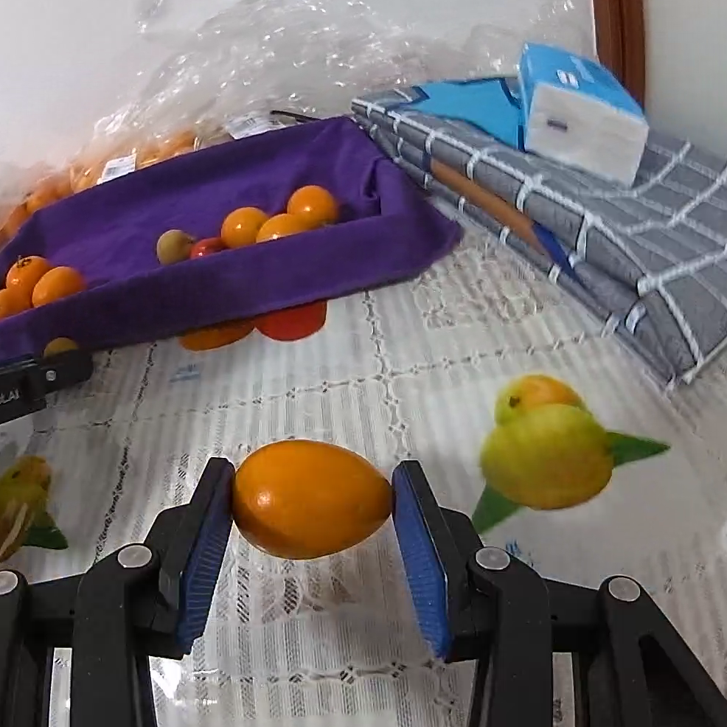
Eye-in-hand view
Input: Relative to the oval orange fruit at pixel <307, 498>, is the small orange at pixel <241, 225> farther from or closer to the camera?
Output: farther
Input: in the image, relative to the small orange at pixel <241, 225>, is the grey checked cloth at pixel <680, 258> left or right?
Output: right
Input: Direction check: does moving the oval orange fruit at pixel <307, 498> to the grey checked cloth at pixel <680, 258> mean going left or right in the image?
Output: right
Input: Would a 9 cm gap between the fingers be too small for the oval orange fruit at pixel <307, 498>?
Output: nope
